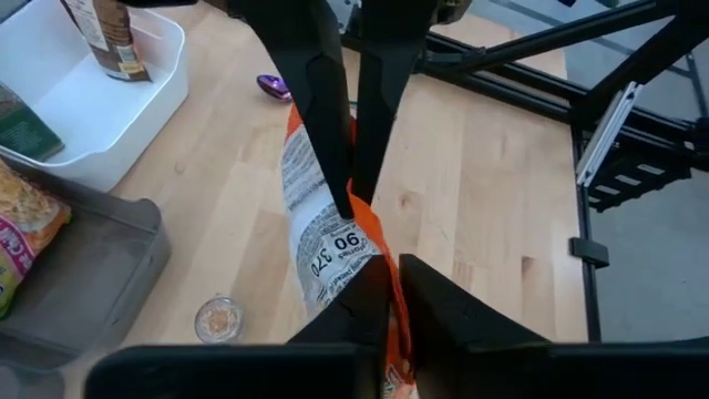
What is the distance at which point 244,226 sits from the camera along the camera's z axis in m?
0.39

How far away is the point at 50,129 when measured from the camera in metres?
0.35

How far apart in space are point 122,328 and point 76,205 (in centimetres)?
13.5

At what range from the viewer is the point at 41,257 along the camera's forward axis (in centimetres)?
33.1

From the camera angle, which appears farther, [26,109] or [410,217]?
[410,217]

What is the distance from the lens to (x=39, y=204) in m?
0.30

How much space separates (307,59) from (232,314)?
0.26 meters

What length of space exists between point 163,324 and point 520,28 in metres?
0.70

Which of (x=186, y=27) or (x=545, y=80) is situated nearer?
(x=186, y=27)

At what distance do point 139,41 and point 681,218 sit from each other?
7.392ft

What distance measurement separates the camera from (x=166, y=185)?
0.39 m

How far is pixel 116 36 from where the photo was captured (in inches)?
14.26

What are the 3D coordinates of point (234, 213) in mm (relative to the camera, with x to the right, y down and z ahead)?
(-135, 11, 393)

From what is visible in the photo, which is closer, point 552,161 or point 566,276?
point 566,276

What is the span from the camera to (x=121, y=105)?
1.344 ft

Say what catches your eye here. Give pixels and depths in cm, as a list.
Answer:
- grey tray [105, 266]: 34.1 cm
- white bin [94, 122]: 39.5 cm

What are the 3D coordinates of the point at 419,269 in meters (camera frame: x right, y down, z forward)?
(0.016, 0.017, 0.092)

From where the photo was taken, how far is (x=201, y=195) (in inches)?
15.44
